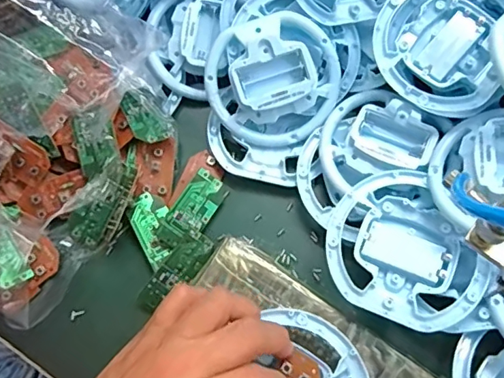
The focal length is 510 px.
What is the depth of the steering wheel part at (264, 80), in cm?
39.7
